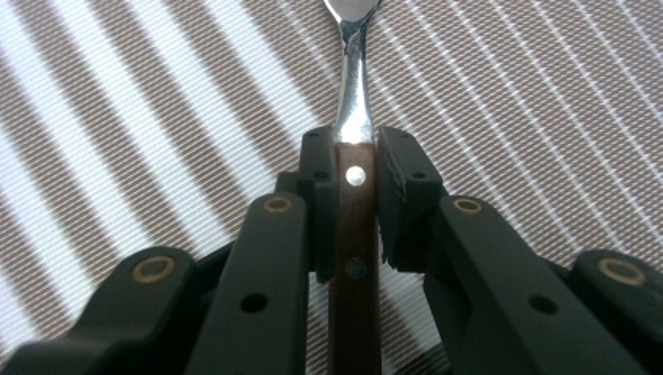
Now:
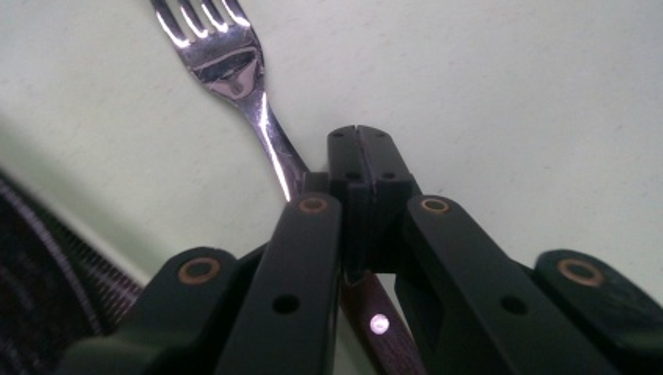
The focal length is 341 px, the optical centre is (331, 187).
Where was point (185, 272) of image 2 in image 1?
on the gripper
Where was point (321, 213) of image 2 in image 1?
on the gripper
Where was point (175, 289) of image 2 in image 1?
on the gripper
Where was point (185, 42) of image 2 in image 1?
out of view
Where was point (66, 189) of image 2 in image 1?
out of view
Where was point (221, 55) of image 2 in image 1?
out of view
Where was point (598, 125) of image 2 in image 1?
out of view
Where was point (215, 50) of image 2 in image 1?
out of view
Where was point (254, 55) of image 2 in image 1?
out of view
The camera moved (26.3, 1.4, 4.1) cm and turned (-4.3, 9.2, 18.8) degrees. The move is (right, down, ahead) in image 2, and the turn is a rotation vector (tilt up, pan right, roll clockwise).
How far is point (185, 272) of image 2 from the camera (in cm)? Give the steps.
Same point in image 1: it moves with the camera, so can't triangulate
Depth by eye ≈ 6.2 cm
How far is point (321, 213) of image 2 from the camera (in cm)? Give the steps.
Same point in image 1: it moves with the camera, so can't triangulate
Depth by eye ≈ 7.7 cm
